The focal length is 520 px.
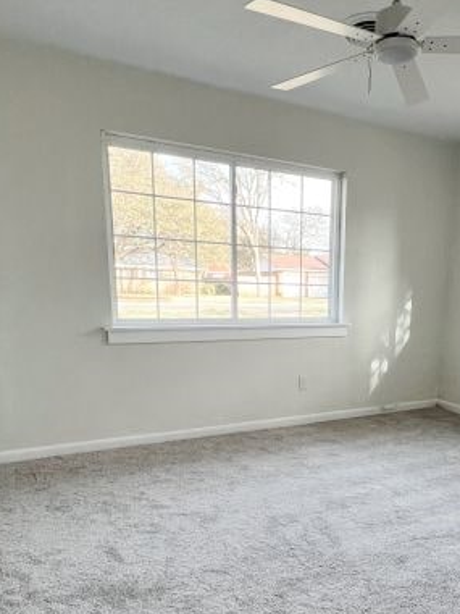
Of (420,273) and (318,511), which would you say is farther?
(420,273)

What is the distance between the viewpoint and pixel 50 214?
3.61m

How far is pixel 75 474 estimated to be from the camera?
10.7ft

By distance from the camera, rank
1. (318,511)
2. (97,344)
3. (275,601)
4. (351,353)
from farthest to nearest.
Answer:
(351,353) → (97,344) → (318,511) → (275,601)

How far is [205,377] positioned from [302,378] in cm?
84

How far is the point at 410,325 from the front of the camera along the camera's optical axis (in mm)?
4718

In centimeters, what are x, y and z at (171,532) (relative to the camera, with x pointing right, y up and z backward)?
(-28, -108, -241)

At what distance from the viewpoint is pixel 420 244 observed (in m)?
4.69

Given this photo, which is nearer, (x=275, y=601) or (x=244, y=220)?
(x=275, y=601)

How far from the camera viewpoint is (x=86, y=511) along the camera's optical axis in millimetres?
2700

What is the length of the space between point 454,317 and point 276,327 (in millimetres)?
1840

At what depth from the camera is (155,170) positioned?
3911 mm

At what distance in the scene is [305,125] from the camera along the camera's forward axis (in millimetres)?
4244

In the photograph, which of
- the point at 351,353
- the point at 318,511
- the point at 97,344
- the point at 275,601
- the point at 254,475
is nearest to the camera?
the point at 275,601

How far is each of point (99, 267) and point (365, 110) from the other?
7.50 ft

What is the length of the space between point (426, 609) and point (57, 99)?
11.4ft

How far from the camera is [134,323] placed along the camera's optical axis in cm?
383

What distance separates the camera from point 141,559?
2.18 meters

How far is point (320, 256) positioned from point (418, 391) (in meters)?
1.68

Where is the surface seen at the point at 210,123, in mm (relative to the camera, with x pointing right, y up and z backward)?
(-90, 1219, -3971)

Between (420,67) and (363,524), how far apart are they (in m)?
2.64

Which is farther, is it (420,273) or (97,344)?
(420,273)

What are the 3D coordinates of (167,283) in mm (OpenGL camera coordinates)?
(-416, 128, -3922)
